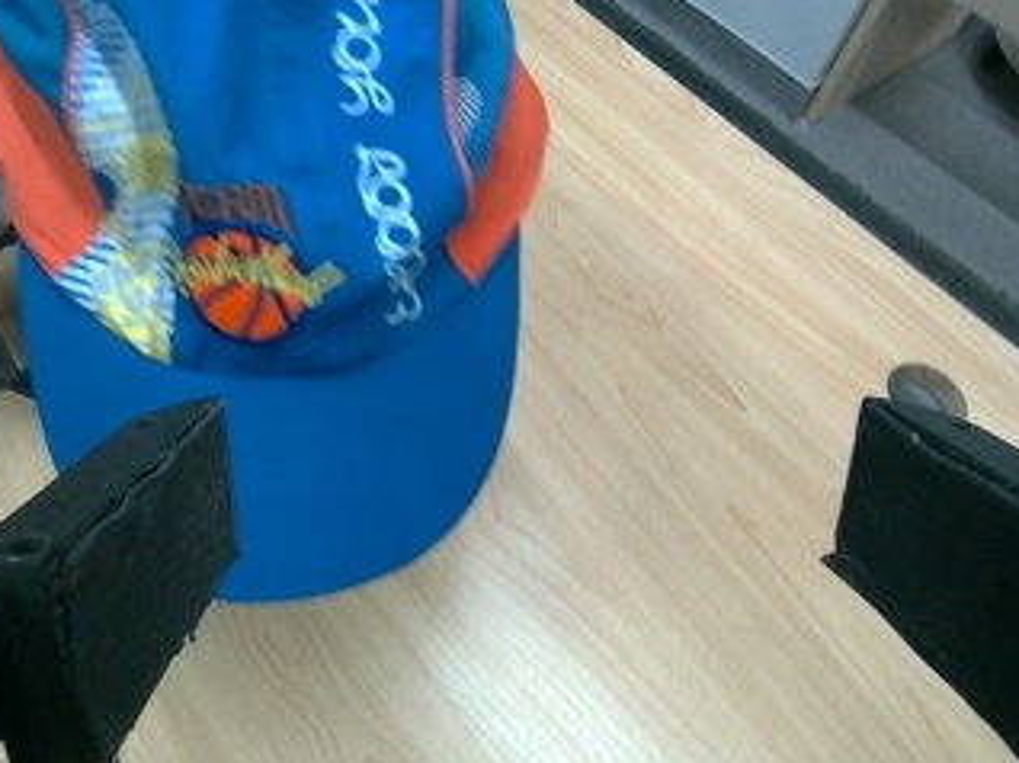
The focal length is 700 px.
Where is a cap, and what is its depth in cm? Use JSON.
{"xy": [264, 155], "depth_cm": 16.7}
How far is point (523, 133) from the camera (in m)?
0.219
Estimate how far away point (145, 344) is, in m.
0.195
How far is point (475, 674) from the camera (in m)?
0.324
